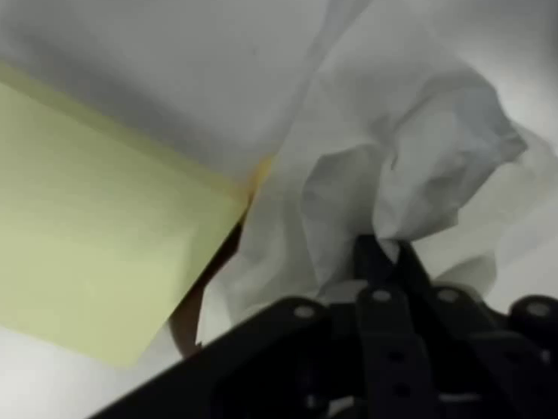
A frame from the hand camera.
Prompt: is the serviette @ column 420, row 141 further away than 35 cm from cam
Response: No.

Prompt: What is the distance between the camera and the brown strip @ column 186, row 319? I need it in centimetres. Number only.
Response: 18.9

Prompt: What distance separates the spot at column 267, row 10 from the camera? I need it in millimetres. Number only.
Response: 138

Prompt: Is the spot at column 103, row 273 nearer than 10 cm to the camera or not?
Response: No.

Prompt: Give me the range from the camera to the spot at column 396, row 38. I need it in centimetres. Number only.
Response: 14.3

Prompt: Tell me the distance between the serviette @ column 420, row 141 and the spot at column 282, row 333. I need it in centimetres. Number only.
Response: 6.5

